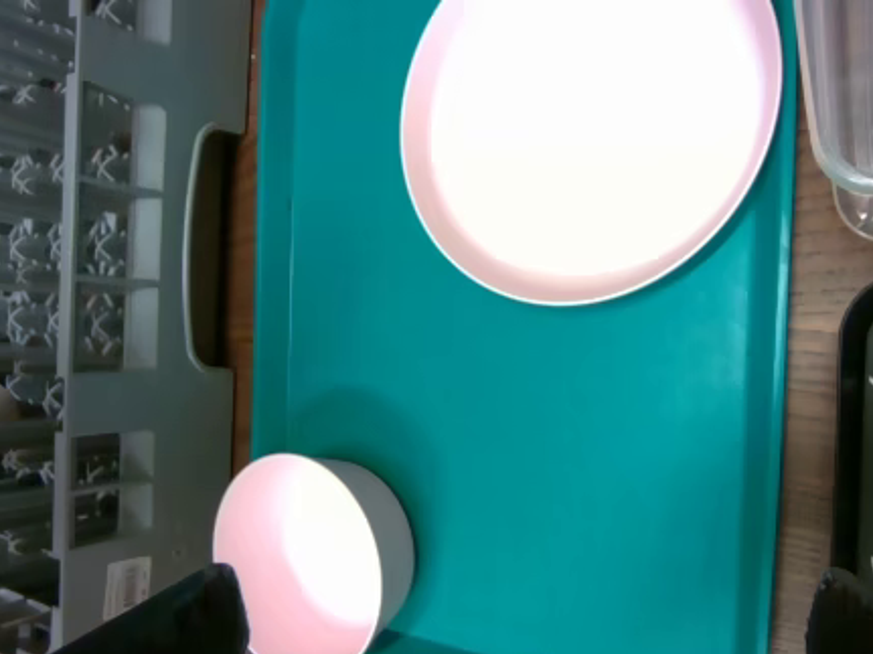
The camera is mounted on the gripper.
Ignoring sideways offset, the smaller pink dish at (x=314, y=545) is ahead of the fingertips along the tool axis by 9 in.
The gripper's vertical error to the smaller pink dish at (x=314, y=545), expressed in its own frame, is 7 in down.
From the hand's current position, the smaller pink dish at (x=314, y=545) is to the left.
